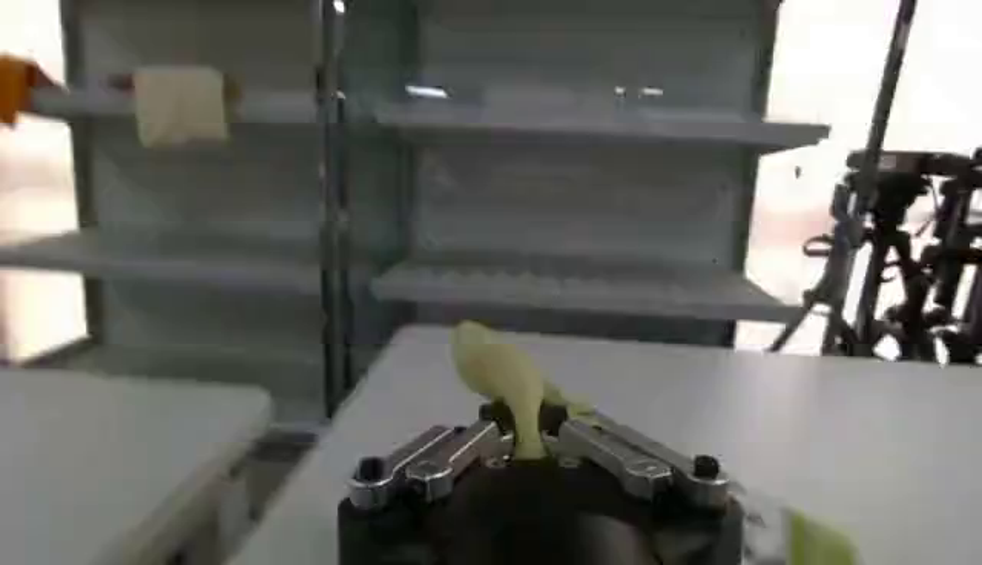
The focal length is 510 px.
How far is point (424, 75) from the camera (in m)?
1.36
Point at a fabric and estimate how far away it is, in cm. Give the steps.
Position in the image: (181, 112)
Opposite edges: (135, 108), (224, 101)
Size in the image = sqrt((224 - 135)**2 + (108 - 101)**2) = 89 px
Physical size ~ 19.2 cm
Distance from the camera = focal length * physical size / size in the image = 510 * 19.2 / 89 = 110.0 cm
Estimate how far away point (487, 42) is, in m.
1.32
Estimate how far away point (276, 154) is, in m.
1.42
